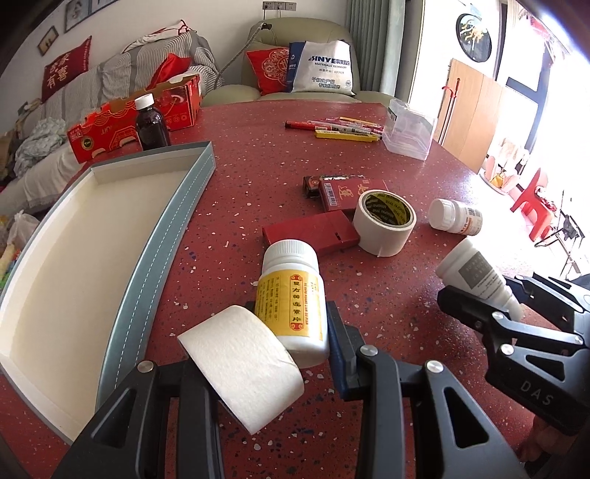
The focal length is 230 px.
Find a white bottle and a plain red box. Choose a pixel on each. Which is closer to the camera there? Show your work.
White bottle: at (290, 292), depth ≈ 9.6 cm
Plain red box: at (330, 231), depth ≈ 16.6 cm
Depths: 9.6 < 16.6
Closer: white bottle
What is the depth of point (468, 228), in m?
0.166
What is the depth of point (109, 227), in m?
0.177
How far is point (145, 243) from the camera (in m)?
0.165
